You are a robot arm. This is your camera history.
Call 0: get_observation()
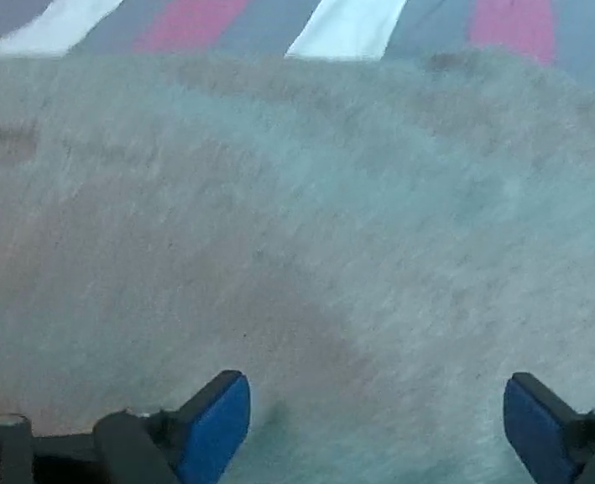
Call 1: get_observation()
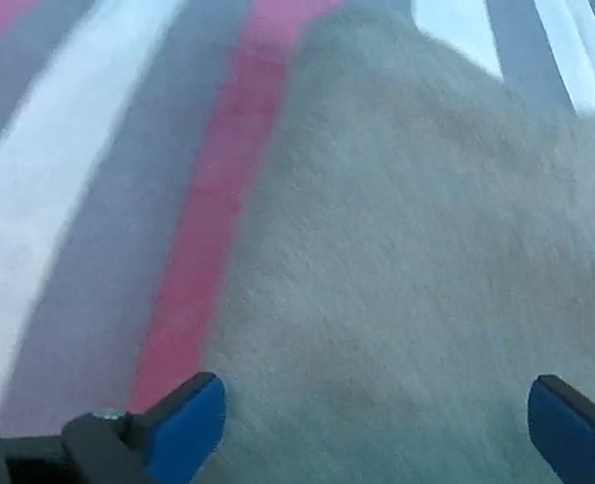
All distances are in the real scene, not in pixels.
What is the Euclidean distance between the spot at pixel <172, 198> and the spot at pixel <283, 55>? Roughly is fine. 129 mm
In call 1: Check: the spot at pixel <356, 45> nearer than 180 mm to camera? nope
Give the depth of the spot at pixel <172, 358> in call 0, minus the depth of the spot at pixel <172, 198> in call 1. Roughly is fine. -53 mm
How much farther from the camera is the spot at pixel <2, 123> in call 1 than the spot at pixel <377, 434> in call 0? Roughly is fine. 90 mm
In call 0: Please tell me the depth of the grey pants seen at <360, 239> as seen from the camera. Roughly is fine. 242 mm
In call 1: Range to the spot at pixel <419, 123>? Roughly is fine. 227 mm
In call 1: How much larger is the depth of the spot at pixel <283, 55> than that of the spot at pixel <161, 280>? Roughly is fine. 110 mm
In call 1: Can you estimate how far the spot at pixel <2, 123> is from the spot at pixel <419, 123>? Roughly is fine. 200 mm
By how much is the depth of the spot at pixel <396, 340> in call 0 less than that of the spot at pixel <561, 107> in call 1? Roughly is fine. 136 mm
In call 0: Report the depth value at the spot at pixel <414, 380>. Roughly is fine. 204 mm
